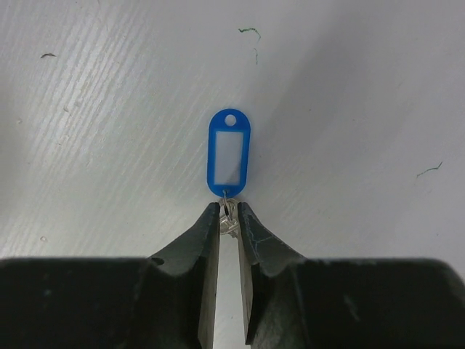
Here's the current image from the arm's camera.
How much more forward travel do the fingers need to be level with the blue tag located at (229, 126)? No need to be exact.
0.03 m.
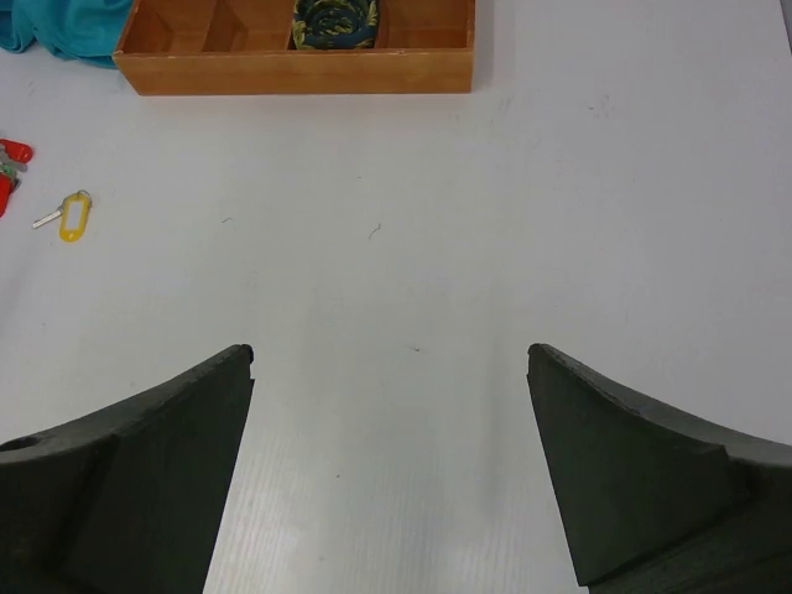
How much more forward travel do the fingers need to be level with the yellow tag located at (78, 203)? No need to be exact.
0.28 m.
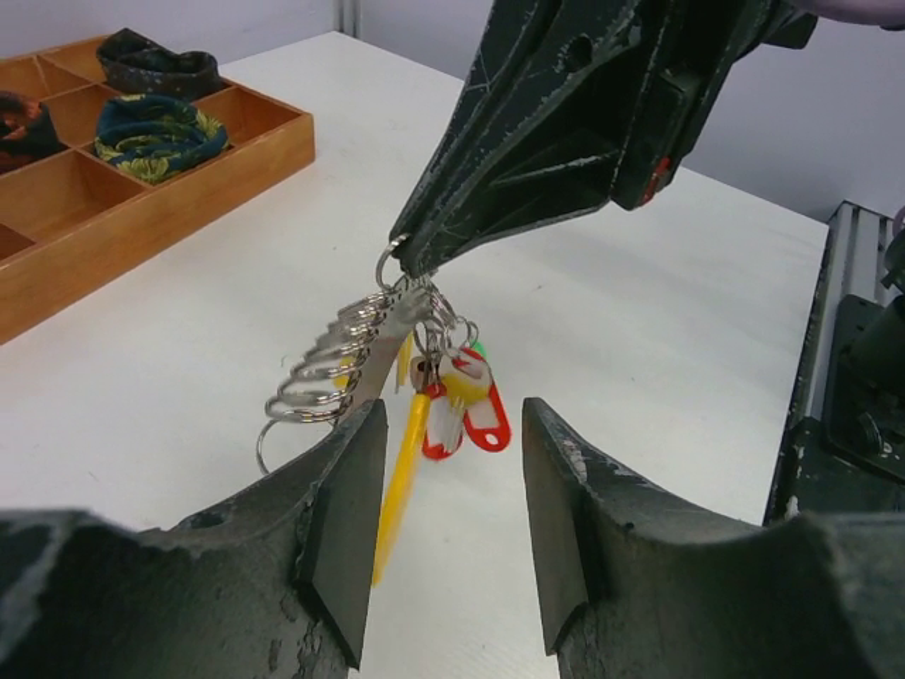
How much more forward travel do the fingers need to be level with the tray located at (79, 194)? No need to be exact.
0.28 m.
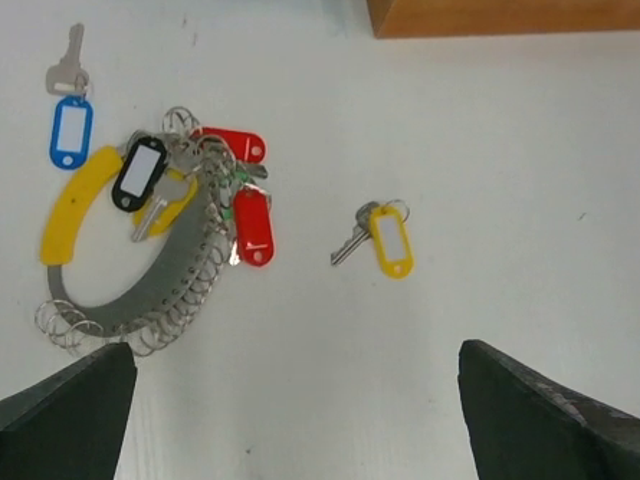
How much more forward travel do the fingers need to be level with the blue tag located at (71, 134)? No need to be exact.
0.21 m.
